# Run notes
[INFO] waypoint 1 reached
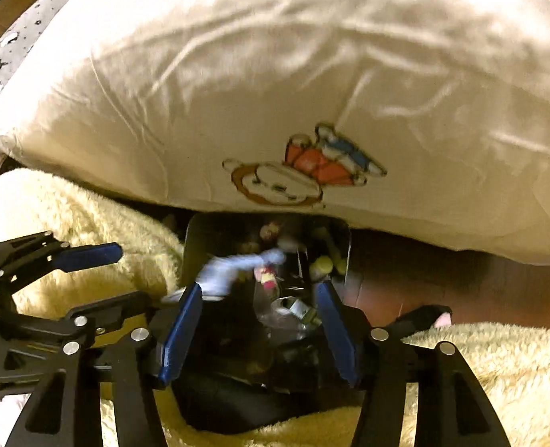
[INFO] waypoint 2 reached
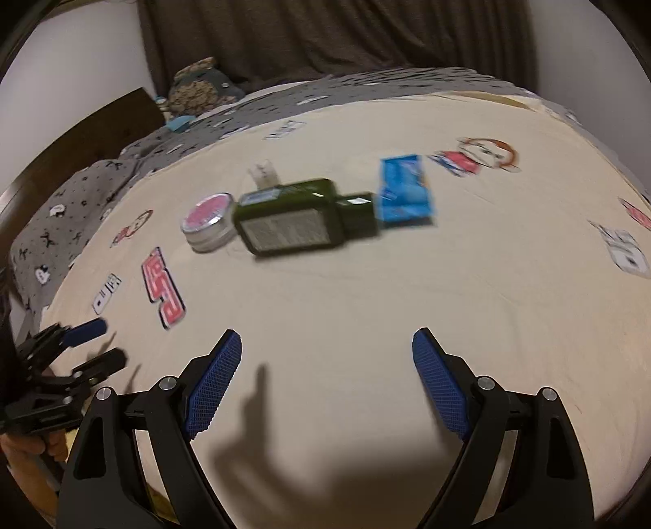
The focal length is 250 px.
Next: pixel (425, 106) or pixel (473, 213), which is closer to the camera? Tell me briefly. The closer one is pixel (473, 213).
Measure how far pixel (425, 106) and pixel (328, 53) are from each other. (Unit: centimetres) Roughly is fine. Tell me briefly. ~114 cm
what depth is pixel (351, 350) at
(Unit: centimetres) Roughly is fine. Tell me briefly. I'd say 13 cm.
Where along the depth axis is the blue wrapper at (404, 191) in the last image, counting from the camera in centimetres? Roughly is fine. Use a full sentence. The camera is 18 cm from the blue wrapper at (404, 191) in the last image.
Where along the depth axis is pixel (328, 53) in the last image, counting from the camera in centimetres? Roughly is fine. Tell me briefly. I'd say 103 cm.
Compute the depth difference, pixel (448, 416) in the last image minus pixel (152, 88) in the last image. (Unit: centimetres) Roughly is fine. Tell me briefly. Something like -108 cm.
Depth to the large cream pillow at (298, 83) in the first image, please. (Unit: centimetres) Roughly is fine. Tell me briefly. Close to 8 cm.
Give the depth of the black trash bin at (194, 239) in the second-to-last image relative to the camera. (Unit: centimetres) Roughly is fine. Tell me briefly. It's roughly 30 cm from the lens.
